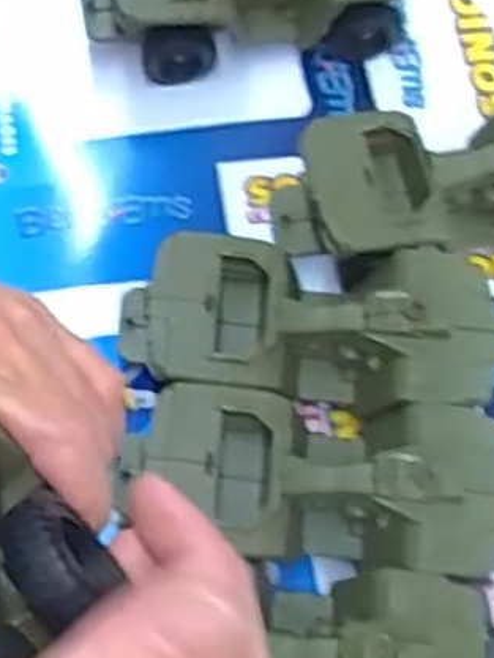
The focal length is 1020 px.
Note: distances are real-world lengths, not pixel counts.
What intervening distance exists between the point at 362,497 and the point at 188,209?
0.682 ft

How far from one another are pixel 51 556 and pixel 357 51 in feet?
1.55

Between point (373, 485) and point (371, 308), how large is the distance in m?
0.09

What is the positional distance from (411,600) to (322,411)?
13.1cm

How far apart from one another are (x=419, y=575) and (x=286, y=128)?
275mm

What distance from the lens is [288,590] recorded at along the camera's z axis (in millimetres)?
497

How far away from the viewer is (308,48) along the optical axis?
2.018 ft

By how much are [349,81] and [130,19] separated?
152mm

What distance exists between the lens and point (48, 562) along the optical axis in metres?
0.23

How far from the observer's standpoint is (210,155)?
60.4 cm

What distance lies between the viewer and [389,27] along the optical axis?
60.6 cm

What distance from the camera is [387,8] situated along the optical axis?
0.60 m

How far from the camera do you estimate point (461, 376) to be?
49.6cm

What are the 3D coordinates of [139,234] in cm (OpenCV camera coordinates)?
(-6.2, -5.5, 58.4)

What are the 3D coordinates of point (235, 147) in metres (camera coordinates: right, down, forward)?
(-0.007, -0.107, 0.604)

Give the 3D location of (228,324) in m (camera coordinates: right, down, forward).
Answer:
(-0.010, -0.002, 0.521)

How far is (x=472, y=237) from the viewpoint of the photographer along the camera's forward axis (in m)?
0.58

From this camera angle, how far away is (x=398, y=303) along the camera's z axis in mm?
490
